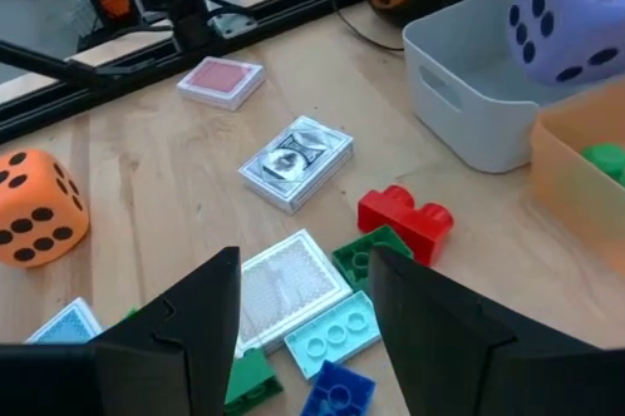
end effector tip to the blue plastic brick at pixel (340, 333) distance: 17.7cm
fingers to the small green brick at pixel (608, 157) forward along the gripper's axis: 16.6cm
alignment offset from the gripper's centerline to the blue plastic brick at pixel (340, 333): 3.8cm right; 12.4cm down
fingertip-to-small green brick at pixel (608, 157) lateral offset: 22.0cm right
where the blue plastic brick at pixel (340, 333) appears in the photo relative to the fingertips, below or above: below
